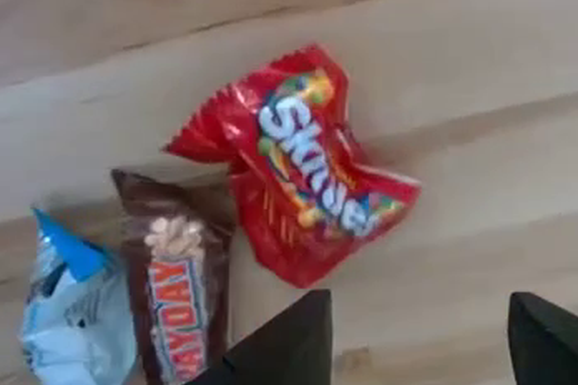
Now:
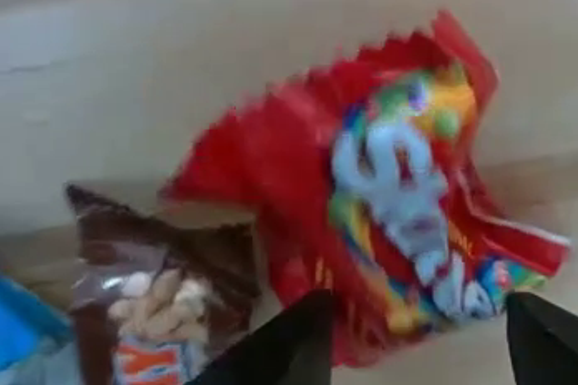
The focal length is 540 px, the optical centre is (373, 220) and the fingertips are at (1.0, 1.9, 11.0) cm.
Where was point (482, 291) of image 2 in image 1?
[359, 206]
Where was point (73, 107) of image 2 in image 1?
[115, 120]
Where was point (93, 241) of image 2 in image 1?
[131, 201]
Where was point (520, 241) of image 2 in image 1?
[386, 181]
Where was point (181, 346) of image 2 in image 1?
[189, 261]
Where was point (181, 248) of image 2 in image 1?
[185, 202]
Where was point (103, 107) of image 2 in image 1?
[133, 119]
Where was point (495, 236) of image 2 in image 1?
[368, 177]
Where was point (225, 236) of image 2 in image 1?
[211, 193]
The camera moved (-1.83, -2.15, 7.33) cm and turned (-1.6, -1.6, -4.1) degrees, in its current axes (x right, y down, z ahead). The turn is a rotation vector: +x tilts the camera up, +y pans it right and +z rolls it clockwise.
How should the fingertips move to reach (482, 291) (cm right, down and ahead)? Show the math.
Same point in image 1: (359, 206)
Lens distortion: small
Corrected for the turn = (359, 206) rotated by (1.6, 1.6, 4.1) degrees = (376, 190)
Shift in x = 376 - 482 = -106 px
Pixels from centre = 376 - 373 = 3 px
Depth = (focal length * move right - pixels from centre * move ahead) / shift = (540 * (-1.83) - 3 * 7.33) / (-106) = (-988.2 - 21.99) / (-106) = -1010.19 / (-106) = 9.5 cm
Right of the camera = (x - centre x) * depth / focal length = (482 - 373) * 9.5 / 540 = 1.9 cm
Down from the camera = (y - centre y) * depth / focal length = (291 - 220) * 9.5 / 540 = 1.2 cm
From the fingertips = (right, down, depth) - fingertips = (1.9, 1.2, 9.5) - (1.0, 1.9, 11.0) = (0.9, -0.7, -1.5) cm
Would closing now pinch that exact spot? maybe
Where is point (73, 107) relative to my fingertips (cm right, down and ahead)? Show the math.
Same point in image 1: (115, 120)
Lens distortion: small
Corrected for the turn = (115, 120) rotated by (1.6, 1.6, 4.1) degrees = (140, 88)
Shift in x = 140 - 73 = 67 px
Pixels from centre = 140 - 373 = -233 px
Depth = (focal length * move right - pixels from centre * move ahead) / shift = (540 * (-1.83) - (-233) * 7.33) / 67 = (-988.2 - (-1707.89)) / 67 = 719.69 / 67 = 10.7 cm
Right of the camera = (x - centre x) * depth / focal length = (73 - 373) * 10.7 / 540 = -5.9 cm
Down from the camera = (y - centre y) * depth / focal length = (107 - 220) * 10.7 / 540 = -2.2 cm
From the fingertips = (right, down, depth) - fingertips = (-5.9, -2.2, 10.7) - (1.0, 1.9, 11.0) = (-6.9, -4.1, -0.3) cm
Would closing now pinch that exact spot? no
